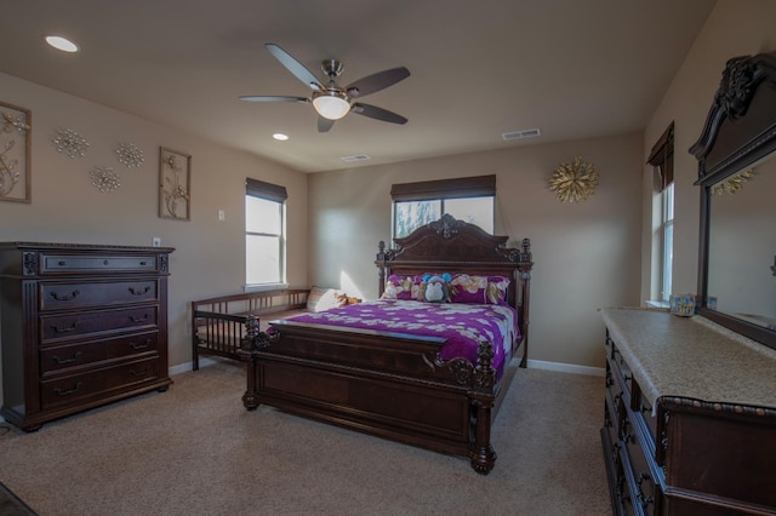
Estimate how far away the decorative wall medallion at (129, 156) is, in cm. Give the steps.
Opposite edges: (114, 154), (144, 154)
True size ~ 29.5 cm
Apparent size = 144 - 114 = 30 px
Focal length ~ 360 px
Distance from the camera = focal length * true size / apparent size = 360 * 29.5 / 30 = 354.0 cm
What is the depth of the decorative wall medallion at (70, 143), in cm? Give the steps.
Opposite edges: (53, 135), (86, 151)
True size ~ 32.5 cm
Apparent size = sqrt((86 - 53)**2 + (151 - 135)**2) = 37 px
Distance from the camera = focal length * true size / apparent size = 360 * 32.5 / 37 = 316.2 cm
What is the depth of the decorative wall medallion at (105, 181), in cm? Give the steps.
Opposite edges: (89, 178), (120, 178)
True size ~ 29.4 cm
Apparent size = 120 - 89 = 31 px
Distance from the camera = focal length * true size / apparent size = 360 * 29.4 / 31 = 341.4 cm
